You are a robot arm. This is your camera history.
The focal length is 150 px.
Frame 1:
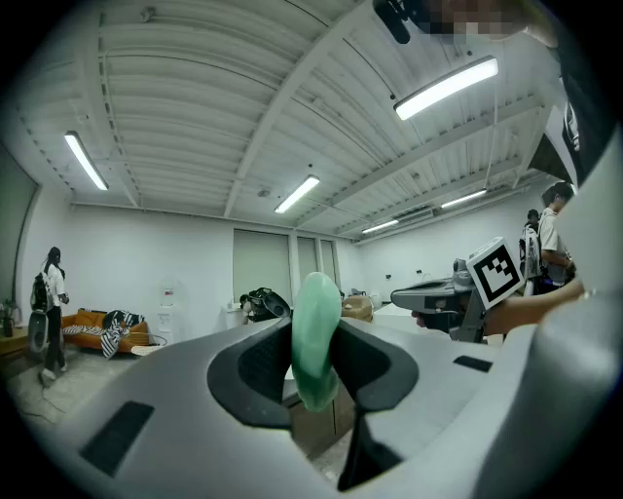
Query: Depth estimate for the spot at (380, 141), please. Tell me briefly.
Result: Maybe 158cm.
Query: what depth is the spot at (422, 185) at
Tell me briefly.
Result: Roughly 253cm.
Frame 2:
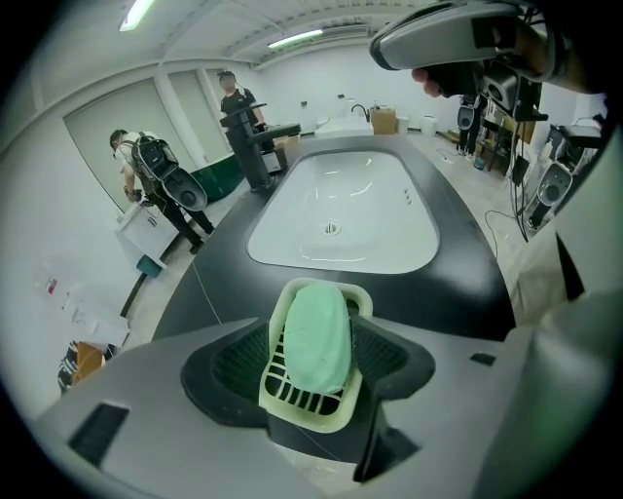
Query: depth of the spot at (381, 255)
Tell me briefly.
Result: Close to 17cm.
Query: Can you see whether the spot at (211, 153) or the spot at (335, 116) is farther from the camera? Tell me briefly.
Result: The spot at (335, 116).
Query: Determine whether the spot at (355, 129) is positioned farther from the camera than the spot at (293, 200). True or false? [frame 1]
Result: false
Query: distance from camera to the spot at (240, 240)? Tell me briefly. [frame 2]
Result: Estimated at 24cm.
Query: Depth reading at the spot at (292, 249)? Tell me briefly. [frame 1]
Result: 402cm.
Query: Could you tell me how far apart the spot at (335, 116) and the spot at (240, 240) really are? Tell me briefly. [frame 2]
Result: Around 510cm.
